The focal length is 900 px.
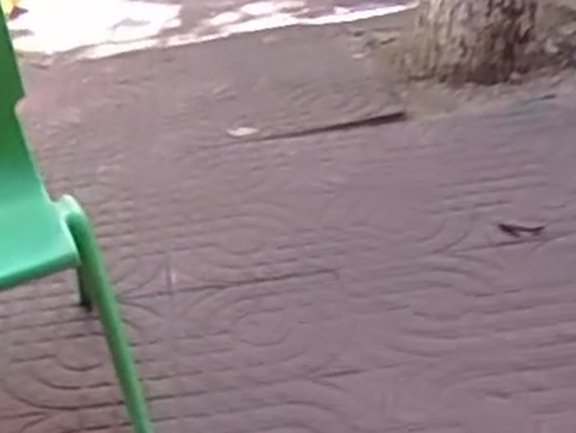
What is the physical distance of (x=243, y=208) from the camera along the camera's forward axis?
58.10 inches

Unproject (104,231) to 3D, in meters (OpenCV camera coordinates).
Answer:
(-0.297, 0.024, 1.446)

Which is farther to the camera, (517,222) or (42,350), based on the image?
(517,222)

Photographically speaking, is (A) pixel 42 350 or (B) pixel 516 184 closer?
(A) pixel 42 350

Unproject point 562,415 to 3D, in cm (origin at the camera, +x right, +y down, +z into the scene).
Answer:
(30.5, 22.2, 102.7)

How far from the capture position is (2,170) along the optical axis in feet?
3.451

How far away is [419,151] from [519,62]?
35.5 cm

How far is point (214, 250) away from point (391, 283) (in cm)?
27.6

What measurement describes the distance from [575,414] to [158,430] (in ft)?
1.545

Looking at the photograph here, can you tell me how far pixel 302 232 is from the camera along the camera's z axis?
141.9 cm

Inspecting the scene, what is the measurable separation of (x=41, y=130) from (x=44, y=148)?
0.088 metres

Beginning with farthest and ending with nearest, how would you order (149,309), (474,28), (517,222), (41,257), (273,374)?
(474,28), (517,222), (149,309), (273,374), (41,257)

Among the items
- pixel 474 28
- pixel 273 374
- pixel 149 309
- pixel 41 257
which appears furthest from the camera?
pixel 474 28

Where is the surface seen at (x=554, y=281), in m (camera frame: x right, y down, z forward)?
(0.354, 0.089, 1.242)

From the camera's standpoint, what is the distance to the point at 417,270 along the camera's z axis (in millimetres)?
1301

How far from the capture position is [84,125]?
1851 mm

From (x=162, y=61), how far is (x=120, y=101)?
9.22 inches

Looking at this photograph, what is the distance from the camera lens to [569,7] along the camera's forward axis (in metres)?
2.227

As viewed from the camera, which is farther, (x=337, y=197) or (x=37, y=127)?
(x=37, y=127)

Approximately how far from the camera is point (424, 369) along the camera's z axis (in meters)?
1.115

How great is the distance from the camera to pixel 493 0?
180.9 centimetres

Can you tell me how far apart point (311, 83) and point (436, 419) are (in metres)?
1.033

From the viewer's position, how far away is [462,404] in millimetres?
1050
